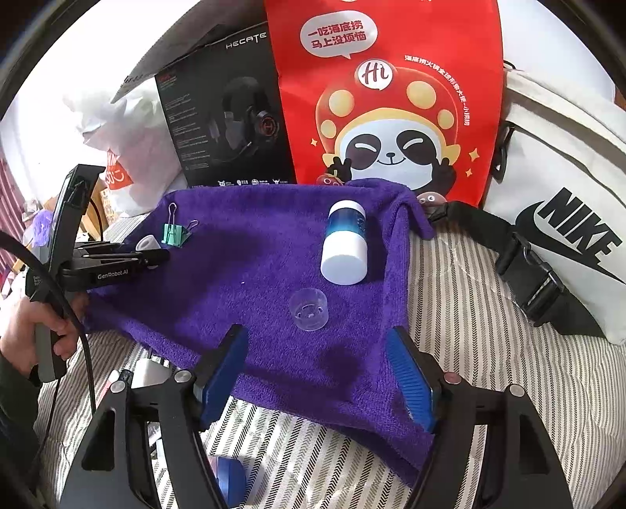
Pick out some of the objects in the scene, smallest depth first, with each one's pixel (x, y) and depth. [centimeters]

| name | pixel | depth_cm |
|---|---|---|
| blue plastic object | [417, 394] | 7.4 |
| white bottle | [344, 261] | 17.4 |
| clear plastic cup | [308, 308] | 18.1 |
| black headphone box | [220, 101] | 23.6 |
| purple towel | [250, 248] | 24.1 |
| teal binder clip | [175, 235] | 25.8 |

